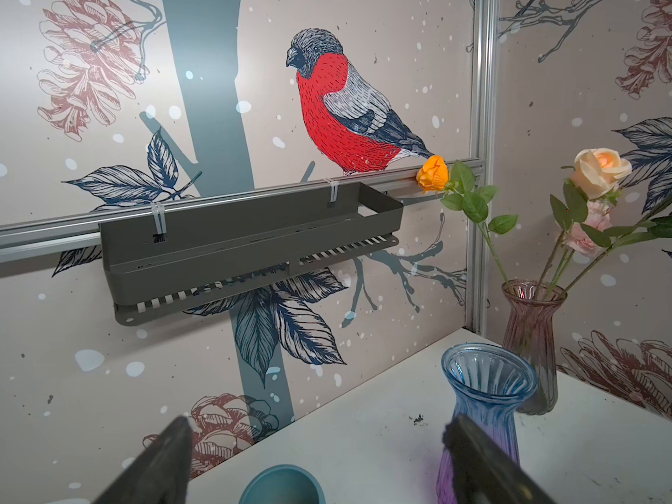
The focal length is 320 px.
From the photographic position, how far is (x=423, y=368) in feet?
2.455

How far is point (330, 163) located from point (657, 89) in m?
0.543

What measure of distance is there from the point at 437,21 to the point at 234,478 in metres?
0.909

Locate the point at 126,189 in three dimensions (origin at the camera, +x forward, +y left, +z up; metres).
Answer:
(0.422, 0.291, 0.082)

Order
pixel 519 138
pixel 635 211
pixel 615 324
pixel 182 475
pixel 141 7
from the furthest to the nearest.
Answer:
pixel 519 138 > pixel 615 324 > pixel 635 211 > pixel 141 7 > pixel 182 475

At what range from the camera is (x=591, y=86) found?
0.610m

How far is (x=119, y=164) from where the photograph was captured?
1.355 feet

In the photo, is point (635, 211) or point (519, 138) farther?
point (519, 138)

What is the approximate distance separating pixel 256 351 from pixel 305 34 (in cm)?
52.9

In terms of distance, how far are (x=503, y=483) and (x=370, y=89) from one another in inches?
25.79

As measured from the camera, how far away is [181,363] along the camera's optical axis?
0.505 meters

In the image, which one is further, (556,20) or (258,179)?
(556,20)

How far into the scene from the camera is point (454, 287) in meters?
0.882

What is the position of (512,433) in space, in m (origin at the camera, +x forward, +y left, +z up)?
(0.388, -0.206, -0.199)

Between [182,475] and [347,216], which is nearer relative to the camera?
[182,475]

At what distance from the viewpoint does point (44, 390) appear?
1.326 ft

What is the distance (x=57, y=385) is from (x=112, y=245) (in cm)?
20.7

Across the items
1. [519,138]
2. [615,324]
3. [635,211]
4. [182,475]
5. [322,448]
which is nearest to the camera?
[182,475]

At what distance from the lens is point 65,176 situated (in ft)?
1.251

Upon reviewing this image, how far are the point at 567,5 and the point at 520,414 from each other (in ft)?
2.363

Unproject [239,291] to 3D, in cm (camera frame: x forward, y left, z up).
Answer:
(37.3, 11.6, -4.4)

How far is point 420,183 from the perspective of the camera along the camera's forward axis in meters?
0.642

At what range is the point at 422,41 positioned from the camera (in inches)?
26.49
